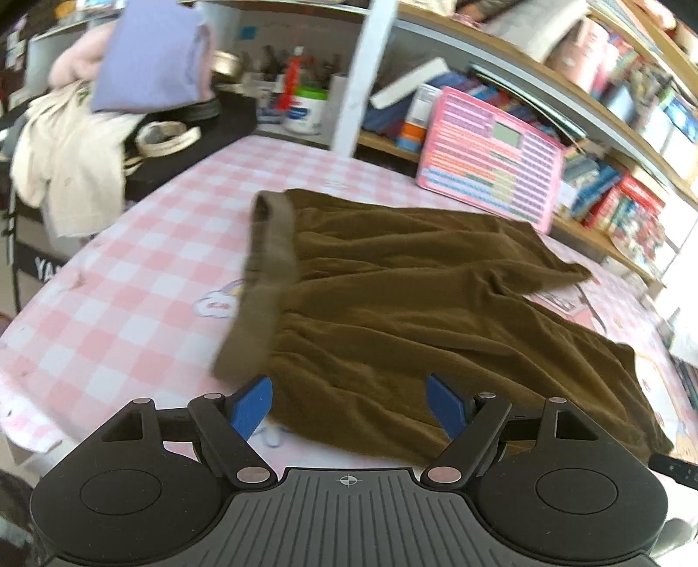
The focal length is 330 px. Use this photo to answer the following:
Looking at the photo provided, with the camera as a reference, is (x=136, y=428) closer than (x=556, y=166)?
Yes

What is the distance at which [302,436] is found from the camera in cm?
19.0

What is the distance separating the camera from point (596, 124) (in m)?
0.527

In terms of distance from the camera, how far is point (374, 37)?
0.433m

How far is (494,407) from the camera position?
0.089 meters

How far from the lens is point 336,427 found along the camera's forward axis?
18.0 centimetres

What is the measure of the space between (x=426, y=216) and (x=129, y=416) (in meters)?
0.450

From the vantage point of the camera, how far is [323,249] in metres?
0.297

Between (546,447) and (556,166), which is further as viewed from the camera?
(556,166)

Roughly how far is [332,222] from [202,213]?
0.150 metres

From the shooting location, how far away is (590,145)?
0.574m

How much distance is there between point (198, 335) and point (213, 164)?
33.1 centimetres

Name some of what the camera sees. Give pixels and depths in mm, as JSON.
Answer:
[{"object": "waistband", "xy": [271, 271], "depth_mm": 264}]

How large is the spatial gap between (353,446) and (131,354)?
0.165m

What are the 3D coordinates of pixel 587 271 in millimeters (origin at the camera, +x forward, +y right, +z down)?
(458, 415, -51)

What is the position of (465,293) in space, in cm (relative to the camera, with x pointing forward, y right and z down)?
(31.3, 11.5, -0.7)

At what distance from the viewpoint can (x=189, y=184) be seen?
0.376 m

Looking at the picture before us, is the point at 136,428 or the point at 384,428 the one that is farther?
the point at 384,428
